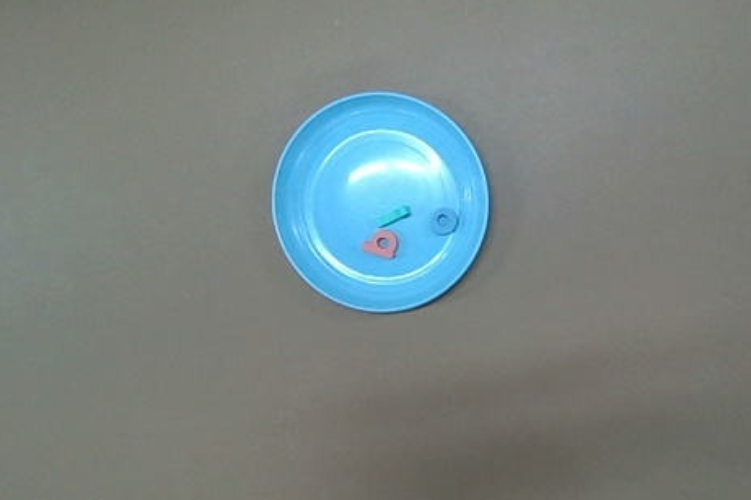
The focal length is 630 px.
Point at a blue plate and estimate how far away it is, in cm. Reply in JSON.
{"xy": [377, 152], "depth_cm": 58.7}
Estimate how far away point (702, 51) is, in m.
0.565
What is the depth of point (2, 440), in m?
0.645
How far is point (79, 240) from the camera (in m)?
0.615
